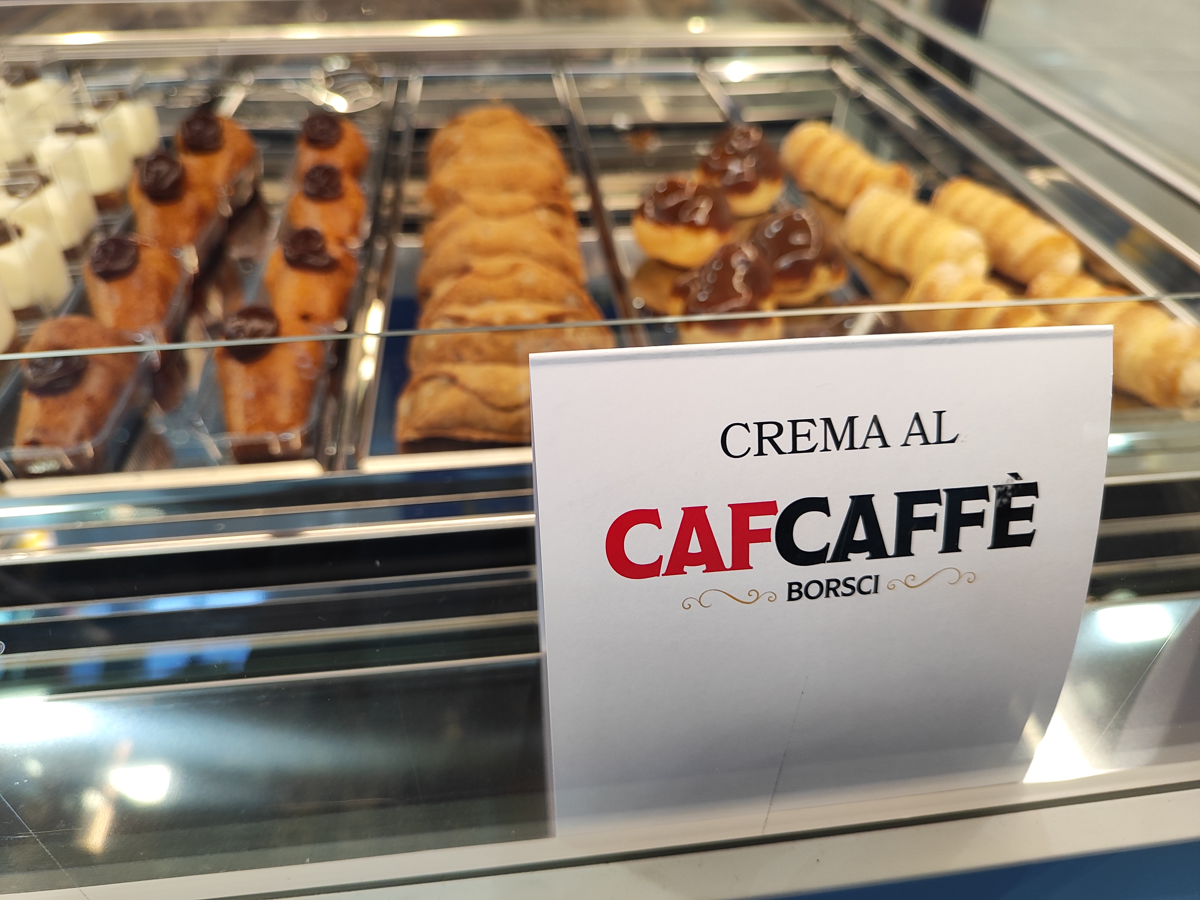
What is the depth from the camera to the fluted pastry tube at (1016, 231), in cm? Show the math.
Opposite edges: (940, 186), (1076, 273)
True size across the line of sight ≈ 9.5 cm
Size in the image = √((1076 − 940)² + (273 − 186)²) = 161 px
Focal length ≈ 800 px
Distance from the camera = focal length × true size / size in the image = 800 × 9.5 / 161 = 47.2 cm
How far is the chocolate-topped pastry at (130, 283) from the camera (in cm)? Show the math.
Opposite edges: (82, 272), (185, 304)
True size across the line of sight ≈ 4.5 cm
Size in the image = √((185 − 82)² + (304 − 272)²) = 108 px
Distance from the camera = focal length × true size / size in the image = 800 × 4.5 / 108 = 33.3 cm
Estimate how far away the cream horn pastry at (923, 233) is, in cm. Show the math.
Opposite edges: (852, 201), (987, 273)
True size across the line of sight ≈ 7.7 cm
Size in the image = √((987 − 852)² + (273 − 201)²) = 153 px
Distance from the camera = focal length × true size / size in the image = 800 × 7.7 / 153 = 40.3 cm
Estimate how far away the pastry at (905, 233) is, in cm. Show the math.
Opposite edges: (851, 203), (985, 274)
True size across the line of sight ≈ 7.6 cm
Size in the image = √((985 − 851)² + (274 − 203)²) = 152 px
Distance from the camera = focal length × true size / size in the image = 800 × 7.6 / 152 = 40.0 cm
